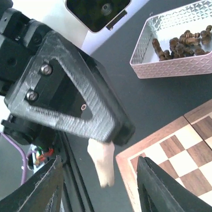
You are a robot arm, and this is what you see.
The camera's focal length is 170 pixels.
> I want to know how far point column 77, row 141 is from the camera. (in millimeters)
It's roughly 442 mm from the lens.
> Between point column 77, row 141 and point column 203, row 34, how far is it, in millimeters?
It comes to 373 mm.
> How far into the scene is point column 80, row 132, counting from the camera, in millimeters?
Its depth is about 99 mm.
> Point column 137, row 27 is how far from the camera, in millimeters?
Close to 581 mm.
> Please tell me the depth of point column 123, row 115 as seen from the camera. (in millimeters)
The camera is 114 mm from point column 123, row 115.
